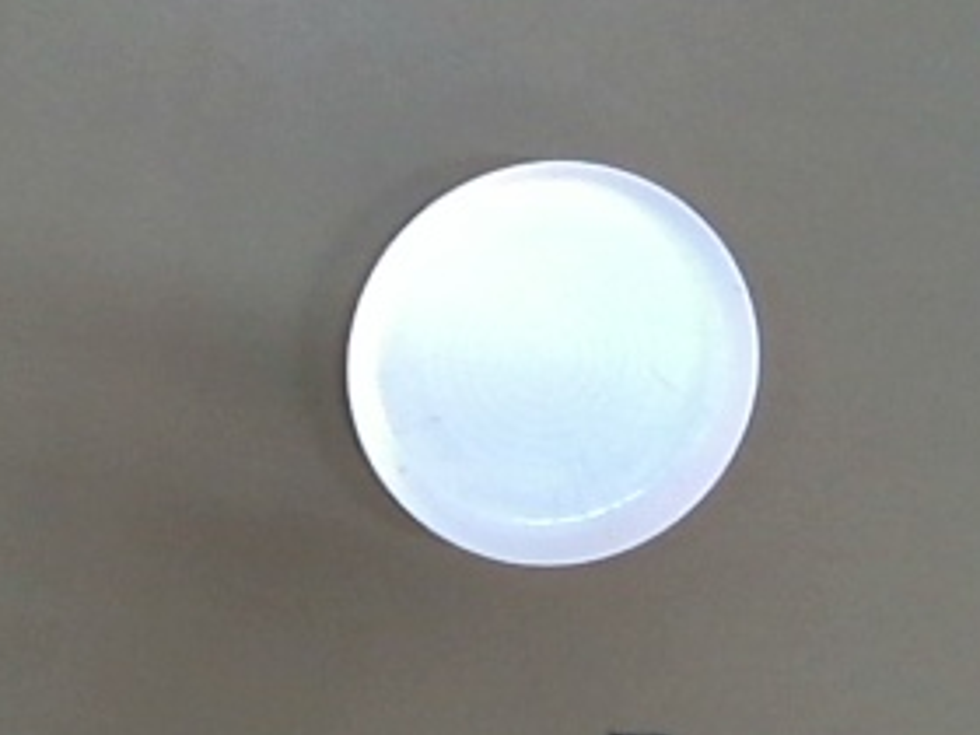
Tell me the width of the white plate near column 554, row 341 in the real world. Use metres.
Approx. 0.183 m.
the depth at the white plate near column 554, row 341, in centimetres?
Approx. 61.4 cm.
